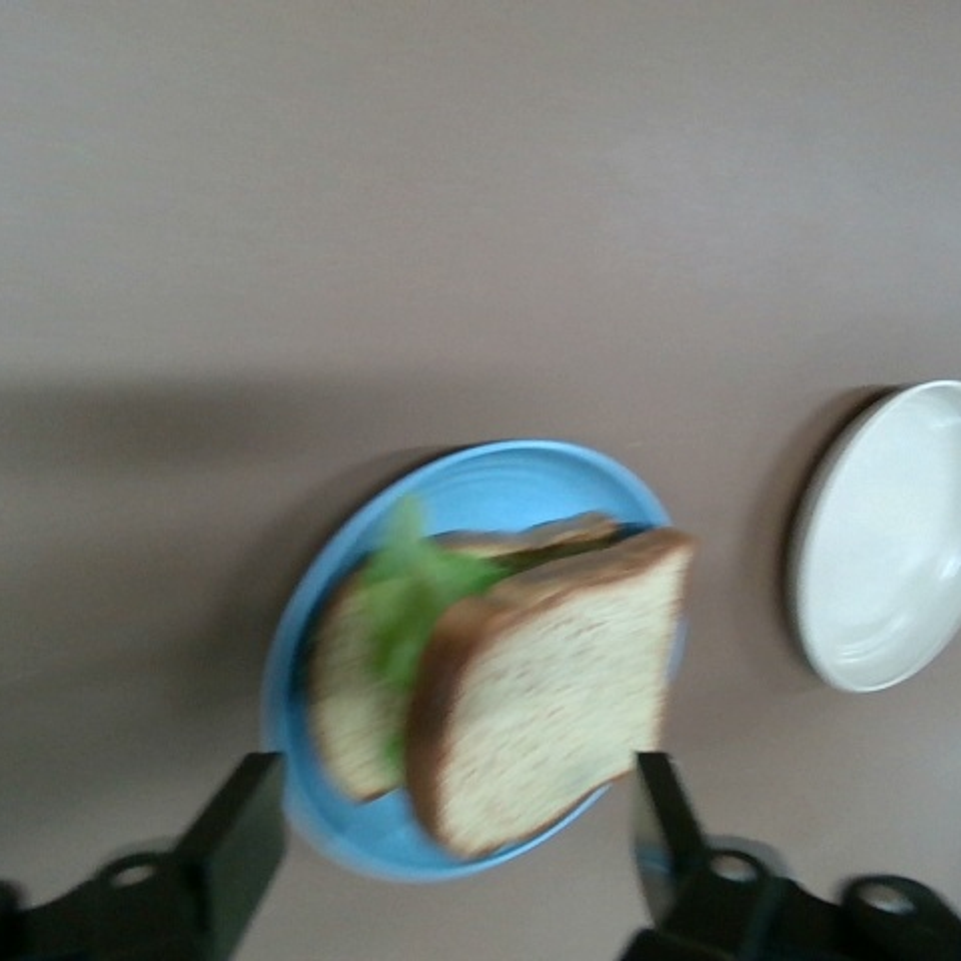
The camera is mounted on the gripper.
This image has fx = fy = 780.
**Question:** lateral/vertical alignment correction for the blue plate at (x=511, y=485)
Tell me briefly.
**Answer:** Shift 1.2 cm right and 4.8 cm up.

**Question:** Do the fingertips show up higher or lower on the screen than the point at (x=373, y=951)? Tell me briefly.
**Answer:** In the shot, the fingertips appear higher than the point at (x=373, y=951).

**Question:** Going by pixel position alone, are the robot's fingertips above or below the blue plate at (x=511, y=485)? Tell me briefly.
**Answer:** In the picture, the robot's fingertips are below the blue plate at (x=511, y=485).

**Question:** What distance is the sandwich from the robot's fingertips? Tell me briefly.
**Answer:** 9.9 cm away.

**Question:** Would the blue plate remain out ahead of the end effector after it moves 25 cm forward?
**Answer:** nope

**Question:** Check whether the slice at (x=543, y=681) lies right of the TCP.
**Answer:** yep

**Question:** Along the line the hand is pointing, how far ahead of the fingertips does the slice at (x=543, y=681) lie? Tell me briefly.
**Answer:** Close to 11.2 cm.

